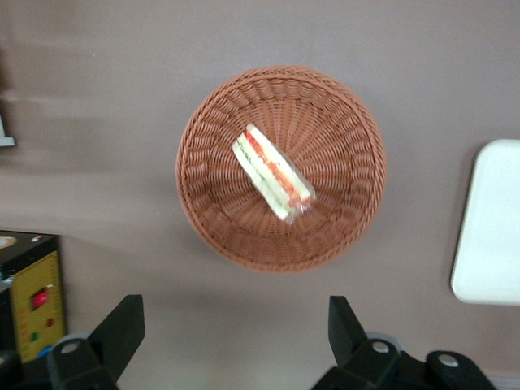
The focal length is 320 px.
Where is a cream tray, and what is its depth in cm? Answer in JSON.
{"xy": [491, 220], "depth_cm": 50.0}
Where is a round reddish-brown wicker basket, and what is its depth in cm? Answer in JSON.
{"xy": [203, 162], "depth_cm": 47.4}
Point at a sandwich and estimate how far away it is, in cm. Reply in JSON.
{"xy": [272, 172], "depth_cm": 39.7}
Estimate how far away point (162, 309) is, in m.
0.560
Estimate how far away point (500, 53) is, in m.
0.446
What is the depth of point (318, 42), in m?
0.450
